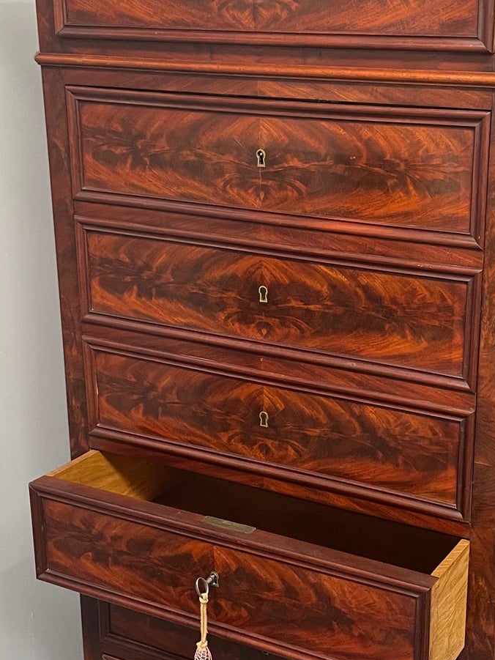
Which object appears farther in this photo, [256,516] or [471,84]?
[256,516]

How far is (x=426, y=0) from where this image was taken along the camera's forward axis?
3.92ft

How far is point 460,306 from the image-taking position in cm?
126

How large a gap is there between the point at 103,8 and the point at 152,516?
2.21 feet

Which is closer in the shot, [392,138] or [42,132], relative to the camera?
[392,138]

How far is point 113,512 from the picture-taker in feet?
4.87

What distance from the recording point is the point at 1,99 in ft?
6.07

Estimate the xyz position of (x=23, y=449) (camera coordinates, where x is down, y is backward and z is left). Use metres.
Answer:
(0.22, -2.02, 0.41)

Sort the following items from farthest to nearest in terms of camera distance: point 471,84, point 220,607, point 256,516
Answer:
1. point 256,516
2. point 220,607
3. point 471,84

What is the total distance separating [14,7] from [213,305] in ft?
2.34

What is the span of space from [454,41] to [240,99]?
0.30 metres

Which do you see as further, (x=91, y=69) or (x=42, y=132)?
(x=42, y=132)

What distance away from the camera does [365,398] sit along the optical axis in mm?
1353

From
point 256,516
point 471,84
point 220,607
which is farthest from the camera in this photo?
point 256,516

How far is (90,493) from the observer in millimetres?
1510

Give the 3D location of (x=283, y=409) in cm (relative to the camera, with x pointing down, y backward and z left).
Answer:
(11, -144, -5)

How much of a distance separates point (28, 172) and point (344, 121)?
81 centimetres

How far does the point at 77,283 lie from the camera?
1.60 metres

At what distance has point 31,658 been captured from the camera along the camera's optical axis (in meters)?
2.11

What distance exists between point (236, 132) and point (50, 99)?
0.31 meters

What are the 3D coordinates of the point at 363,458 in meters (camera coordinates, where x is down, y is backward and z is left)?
(0.17, -1.38, -0.15)

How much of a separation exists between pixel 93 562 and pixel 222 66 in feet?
2.30

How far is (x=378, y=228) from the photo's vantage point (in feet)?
4.24
